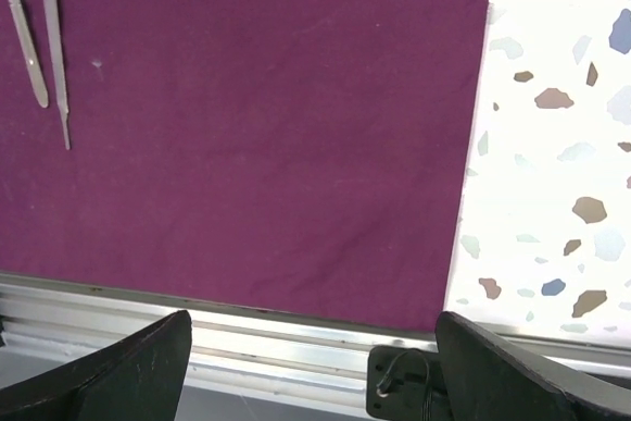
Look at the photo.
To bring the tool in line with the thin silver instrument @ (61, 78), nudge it left.
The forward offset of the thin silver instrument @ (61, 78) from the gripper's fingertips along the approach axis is 23.8 cm.
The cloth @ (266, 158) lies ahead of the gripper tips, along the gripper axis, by 17.7 cm.
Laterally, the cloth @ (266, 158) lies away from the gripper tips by 3.6 cm left.
